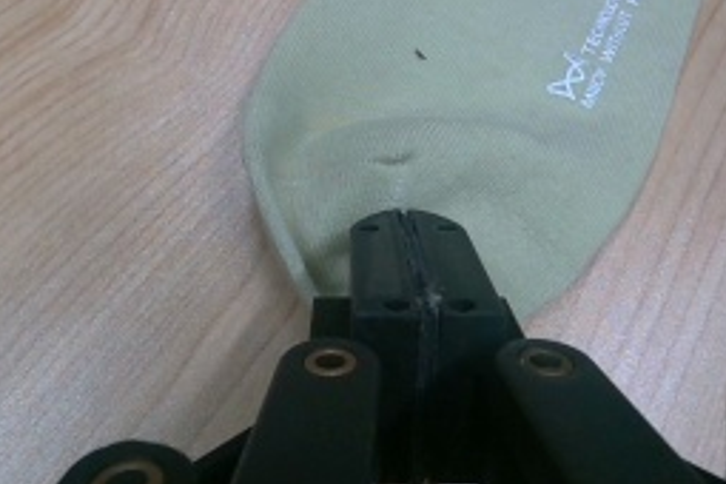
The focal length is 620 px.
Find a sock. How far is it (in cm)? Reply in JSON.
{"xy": [459, 98], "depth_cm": 11.7}
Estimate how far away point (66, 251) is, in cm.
11.2
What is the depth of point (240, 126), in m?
0.12
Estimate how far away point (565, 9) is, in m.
0.14
